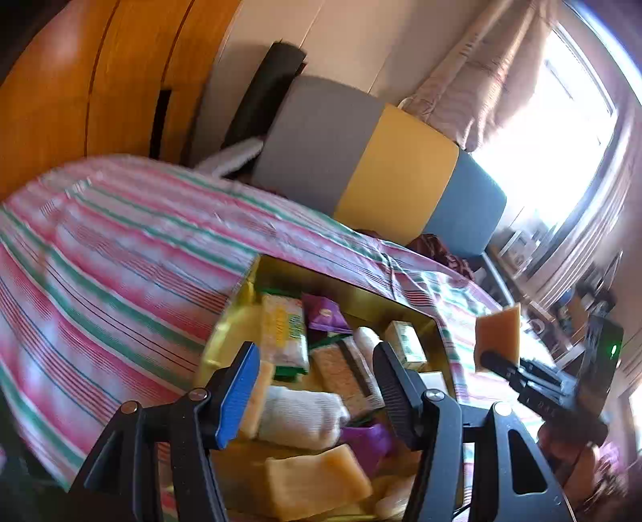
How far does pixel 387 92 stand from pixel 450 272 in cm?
91.6

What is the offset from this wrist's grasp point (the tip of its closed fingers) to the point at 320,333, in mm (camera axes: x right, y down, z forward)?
(6, 28, 160)

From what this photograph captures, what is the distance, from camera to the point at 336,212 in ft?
3.195

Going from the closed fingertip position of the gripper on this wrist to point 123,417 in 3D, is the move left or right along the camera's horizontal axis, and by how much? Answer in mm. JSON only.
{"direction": "left", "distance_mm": 66}

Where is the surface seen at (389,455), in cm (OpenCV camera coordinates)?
(7.4, 17.7, 19.6)

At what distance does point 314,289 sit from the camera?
0.319 metres

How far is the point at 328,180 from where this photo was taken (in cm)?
91.4

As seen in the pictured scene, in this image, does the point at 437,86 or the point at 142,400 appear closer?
the point at 142,400

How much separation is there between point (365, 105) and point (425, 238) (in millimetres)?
575

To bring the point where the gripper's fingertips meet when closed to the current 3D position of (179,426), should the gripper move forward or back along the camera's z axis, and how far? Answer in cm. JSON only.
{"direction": "back", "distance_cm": 7.3}

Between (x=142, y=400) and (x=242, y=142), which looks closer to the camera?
(x=142, y=400)

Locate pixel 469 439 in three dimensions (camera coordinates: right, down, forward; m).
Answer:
(0.054, 0.056, 0.061)

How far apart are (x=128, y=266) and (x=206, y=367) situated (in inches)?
7.84

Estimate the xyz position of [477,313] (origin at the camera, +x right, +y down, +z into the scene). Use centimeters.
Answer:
(41.1, 8.4, 52.5)

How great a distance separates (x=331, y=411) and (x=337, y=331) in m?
0.108

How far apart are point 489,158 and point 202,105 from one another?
5.276 feet

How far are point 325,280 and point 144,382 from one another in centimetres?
24.1

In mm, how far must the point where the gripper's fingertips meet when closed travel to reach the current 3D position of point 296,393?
101

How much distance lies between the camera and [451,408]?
6.5 cm

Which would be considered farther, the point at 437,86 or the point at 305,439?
the point at 437,86

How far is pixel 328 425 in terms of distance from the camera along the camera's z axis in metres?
0.180

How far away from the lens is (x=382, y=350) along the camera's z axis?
107mm

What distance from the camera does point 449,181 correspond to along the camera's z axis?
87.6cm

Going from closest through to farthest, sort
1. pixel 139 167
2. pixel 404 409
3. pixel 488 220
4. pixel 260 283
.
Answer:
pixel 404 409
pixel 260 283
pixel 139 167
pixel 488 220

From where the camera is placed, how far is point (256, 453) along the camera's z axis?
0.575 ft

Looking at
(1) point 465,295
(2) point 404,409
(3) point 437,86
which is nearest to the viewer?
(2) point 404,409

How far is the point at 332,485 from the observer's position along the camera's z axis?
0.138m
